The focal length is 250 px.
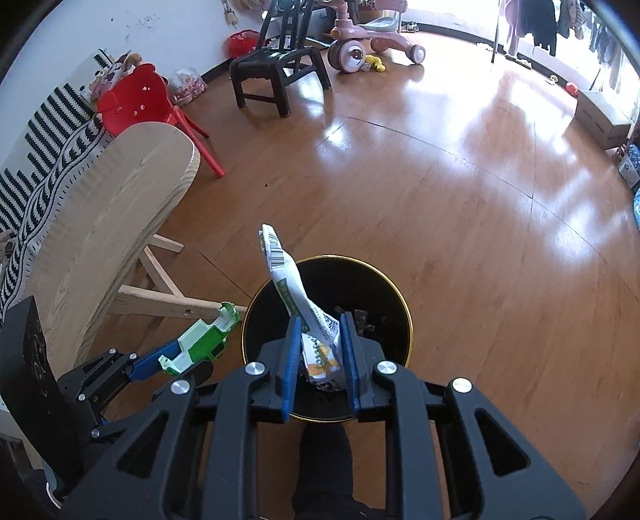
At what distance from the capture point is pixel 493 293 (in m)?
0.521

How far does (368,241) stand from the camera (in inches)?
25.49

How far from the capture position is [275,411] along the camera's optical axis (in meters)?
0.063

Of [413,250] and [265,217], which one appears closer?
[413,250]

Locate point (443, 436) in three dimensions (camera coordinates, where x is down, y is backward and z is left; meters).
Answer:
(0.056, -0.057, -0.039)

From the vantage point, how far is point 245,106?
112.8 centimetres

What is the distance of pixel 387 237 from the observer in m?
0.642

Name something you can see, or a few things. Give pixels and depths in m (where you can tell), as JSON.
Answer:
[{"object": "bin", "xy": [384, 280], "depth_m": 0.335}, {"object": "red chair", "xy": [136, 100]}, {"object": "black chair", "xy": [276, 68], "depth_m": 0.781}, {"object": "toy shell", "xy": [198, 344], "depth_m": 0.168}]

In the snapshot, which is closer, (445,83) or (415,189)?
(415,189)

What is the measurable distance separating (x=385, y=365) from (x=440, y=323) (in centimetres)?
53.0

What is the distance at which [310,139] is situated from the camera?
0.874 metres

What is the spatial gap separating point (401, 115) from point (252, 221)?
2.459 feet

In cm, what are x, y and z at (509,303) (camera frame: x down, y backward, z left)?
(10.8, -50.0, -49.1)

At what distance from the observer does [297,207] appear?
737mm

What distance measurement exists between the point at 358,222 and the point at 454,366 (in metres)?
0.456

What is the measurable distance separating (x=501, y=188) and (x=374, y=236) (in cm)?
50.2

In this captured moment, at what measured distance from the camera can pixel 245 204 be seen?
78.5cm

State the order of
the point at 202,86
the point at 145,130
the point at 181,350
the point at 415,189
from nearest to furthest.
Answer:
the point at 181,350 → the point at 145,130 → the point at 415,189 → the point at 202,86
